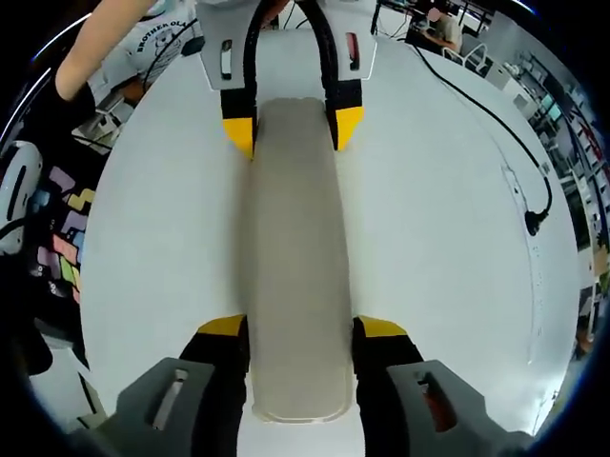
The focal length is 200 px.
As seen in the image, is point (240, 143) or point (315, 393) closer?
point (315, 393)

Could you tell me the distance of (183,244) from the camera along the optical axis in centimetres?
13.7

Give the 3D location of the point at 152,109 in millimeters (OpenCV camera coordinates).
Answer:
(-231, -181, 202)

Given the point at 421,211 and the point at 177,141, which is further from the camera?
the point at 177,141

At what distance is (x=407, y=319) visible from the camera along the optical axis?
120 mm

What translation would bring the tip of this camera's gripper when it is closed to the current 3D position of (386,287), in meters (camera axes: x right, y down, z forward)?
(0.048, -0.014, 0.000)

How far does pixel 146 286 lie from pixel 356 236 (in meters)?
0.17

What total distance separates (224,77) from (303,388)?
0.585 feet

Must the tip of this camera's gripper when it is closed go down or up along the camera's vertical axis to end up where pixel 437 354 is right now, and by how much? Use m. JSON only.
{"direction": "down", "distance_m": 0.045}

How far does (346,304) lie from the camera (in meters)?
0.10

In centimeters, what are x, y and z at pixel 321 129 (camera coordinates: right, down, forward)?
(1.5, -7.5, 13.8)

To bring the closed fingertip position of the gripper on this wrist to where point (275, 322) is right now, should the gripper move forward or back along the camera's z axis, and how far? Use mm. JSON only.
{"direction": "back", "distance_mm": 36}

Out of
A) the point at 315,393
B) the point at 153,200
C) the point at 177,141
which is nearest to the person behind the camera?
the point at 315,393

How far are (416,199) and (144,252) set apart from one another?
0.24 metres

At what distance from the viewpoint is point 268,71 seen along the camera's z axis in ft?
0.71

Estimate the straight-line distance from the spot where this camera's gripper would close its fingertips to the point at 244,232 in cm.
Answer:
7.5

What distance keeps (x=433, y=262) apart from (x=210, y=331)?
15.8cm

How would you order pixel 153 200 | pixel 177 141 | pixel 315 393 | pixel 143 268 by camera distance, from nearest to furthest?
pixel 315 393, pixel 143 268, pixel 153 200, pixel 177 141

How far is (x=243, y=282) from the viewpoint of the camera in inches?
5.06

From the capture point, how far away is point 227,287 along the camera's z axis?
0.13 m

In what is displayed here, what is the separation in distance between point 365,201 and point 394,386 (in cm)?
12.8

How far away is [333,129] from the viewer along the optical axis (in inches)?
5.63

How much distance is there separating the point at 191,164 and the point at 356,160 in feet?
0.50

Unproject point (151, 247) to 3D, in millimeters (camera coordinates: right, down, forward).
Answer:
(-129, 16, 135)

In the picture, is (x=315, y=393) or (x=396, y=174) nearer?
(x=315, y=393)

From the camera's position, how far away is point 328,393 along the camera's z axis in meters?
0.07

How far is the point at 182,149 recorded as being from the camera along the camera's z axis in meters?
0.17
